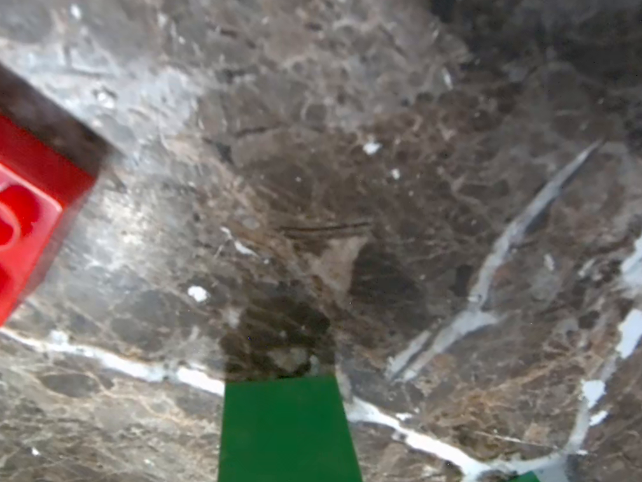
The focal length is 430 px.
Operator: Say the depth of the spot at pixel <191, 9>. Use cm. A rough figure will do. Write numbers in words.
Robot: Eight centimetres.
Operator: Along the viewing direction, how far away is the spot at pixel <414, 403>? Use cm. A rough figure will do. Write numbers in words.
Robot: Thirteen centimetres.
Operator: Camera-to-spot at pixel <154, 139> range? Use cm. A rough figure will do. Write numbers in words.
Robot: Nine centimetres.
